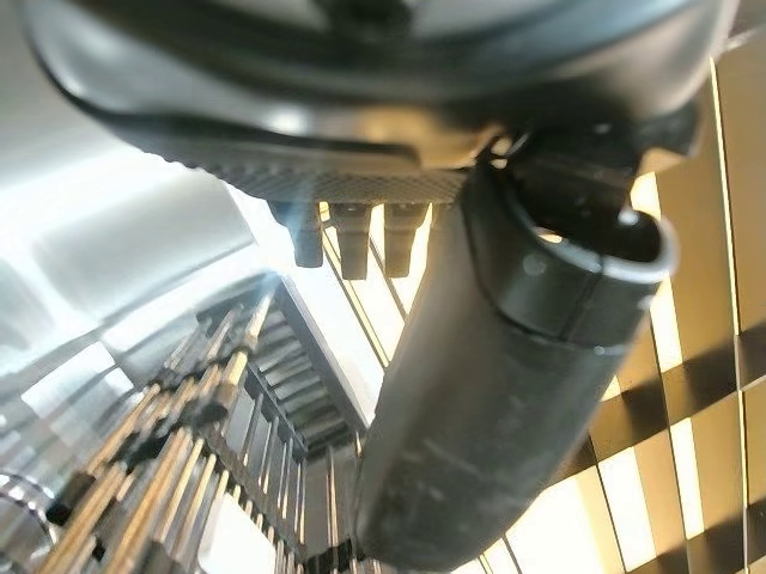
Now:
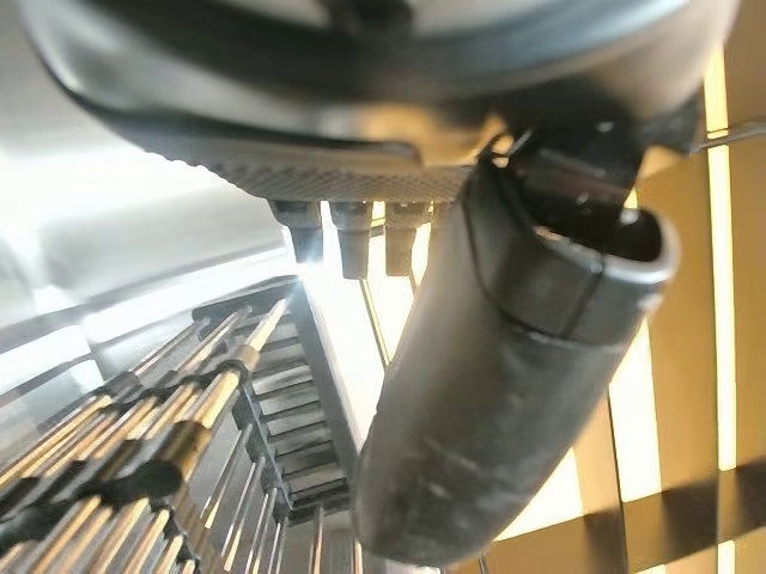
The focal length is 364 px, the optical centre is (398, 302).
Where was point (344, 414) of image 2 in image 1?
[335, 374]
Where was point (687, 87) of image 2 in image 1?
on the gripper
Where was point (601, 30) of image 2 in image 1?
on the gripper
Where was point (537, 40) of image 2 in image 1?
on the gripper
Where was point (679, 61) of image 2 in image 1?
on the gripper
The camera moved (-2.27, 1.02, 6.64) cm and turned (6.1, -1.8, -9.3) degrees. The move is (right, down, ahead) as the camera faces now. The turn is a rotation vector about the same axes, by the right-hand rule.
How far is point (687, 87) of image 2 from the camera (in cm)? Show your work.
Match in image 1: it moves with the camera, so can't triangulate
Estimated depth ~ 4.8 cm
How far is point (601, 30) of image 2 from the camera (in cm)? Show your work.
Match in image 1: it moves with the camera, so can't triangulate
Estimated depth ~ 4.0 cm
